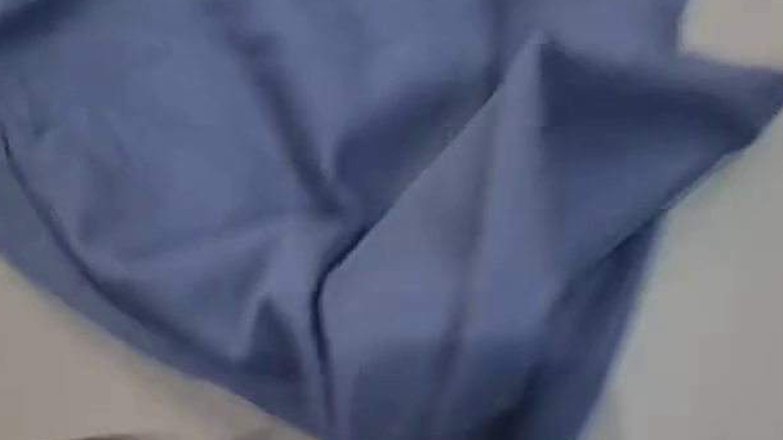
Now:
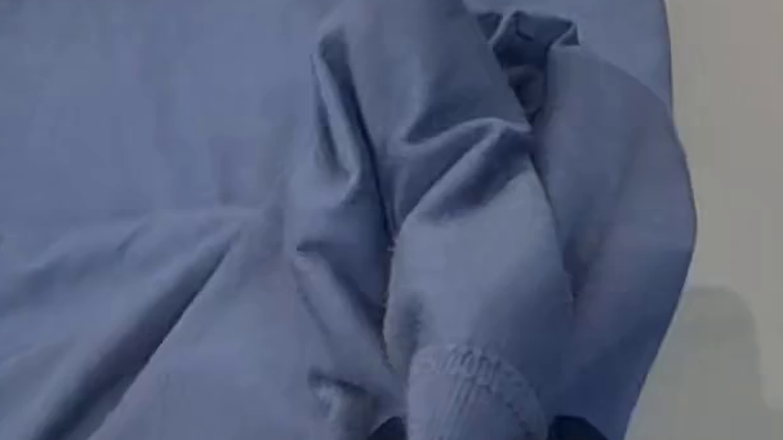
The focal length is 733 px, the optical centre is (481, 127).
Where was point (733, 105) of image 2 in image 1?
out of view
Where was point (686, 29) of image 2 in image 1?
out of view
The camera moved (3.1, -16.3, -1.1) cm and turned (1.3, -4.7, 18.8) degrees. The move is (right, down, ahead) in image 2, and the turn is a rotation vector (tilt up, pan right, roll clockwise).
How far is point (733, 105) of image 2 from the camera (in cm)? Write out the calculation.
In image 1: out of view, so can't triangulate
Depth ≈ 31.1 cm
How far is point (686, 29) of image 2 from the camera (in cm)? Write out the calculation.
In image 1: out of view, so can't triangulate
Depth ≈ 33.5 cm
